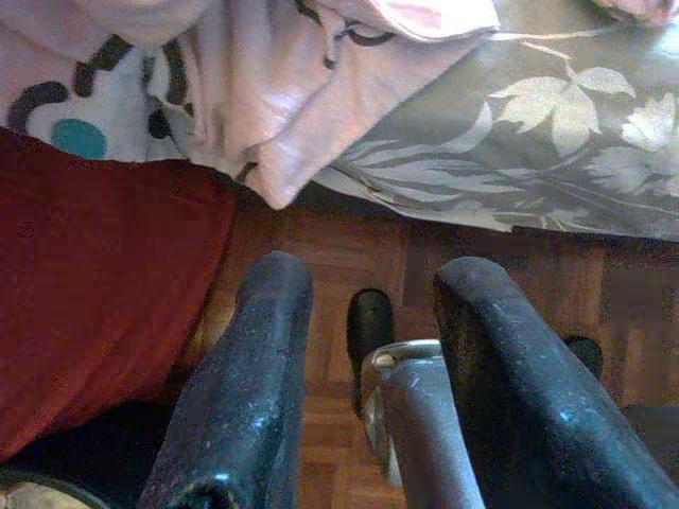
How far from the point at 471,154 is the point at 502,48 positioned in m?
0.080

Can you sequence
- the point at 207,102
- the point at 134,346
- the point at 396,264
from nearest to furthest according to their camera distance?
the point at 207,102 < the point at 134,346 < the point at 396,264

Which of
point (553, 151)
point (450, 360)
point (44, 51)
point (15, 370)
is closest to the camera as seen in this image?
point (450, 360)

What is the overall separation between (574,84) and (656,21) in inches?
1.88

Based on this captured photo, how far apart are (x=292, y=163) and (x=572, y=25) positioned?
18.5 cm

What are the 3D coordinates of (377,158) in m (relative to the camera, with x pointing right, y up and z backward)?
(0.030, 0.075, -0.336)

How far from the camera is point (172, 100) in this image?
0.260 m

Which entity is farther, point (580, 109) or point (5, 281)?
point (5, 281)

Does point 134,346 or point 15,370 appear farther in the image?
point 134,346

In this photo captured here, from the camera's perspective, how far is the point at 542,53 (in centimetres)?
25.5

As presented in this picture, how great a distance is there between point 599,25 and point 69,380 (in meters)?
0.504

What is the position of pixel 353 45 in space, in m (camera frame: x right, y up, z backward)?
(0.008, 0.115, -0.235)

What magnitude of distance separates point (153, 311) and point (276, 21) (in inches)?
15.57

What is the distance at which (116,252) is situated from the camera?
41.5cm

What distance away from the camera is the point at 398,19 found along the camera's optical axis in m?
0.218

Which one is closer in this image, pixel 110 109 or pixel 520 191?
pixel 110 109

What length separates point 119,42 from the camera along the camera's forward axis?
0.210 m

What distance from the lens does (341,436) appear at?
0.656 meters

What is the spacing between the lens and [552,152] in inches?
11.91

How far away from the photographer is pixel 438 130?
0.951 feet

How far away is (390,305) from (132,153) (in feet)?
1.537

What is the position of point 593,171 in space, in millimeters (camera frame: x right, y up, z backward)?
(194, 63, -322)

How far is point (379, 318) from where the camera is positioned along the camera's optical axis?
0.628 metres
